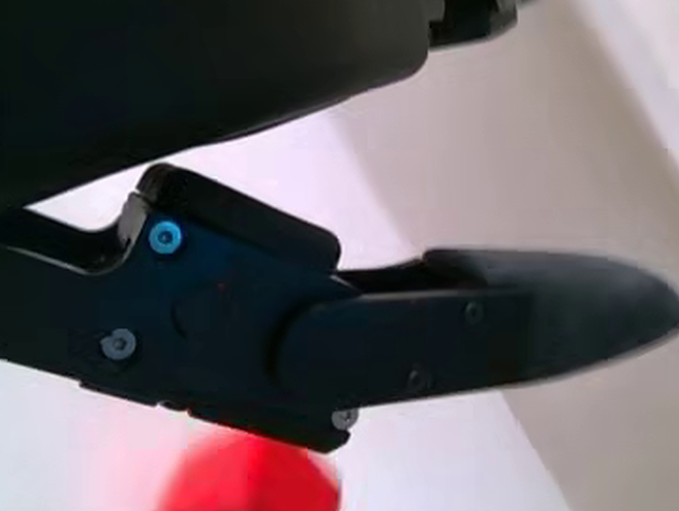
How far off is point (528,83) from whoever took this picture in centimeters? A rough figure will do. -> Approx. 52 cm
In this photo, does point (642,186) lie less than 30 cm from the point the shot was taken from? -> No
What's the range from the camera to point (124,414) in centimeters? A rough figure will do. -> Approx. 27 cm
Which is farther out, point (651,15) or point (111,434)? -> Point (651,15)
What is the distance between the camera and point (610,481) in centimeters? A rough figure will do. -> Approx. 57 cm
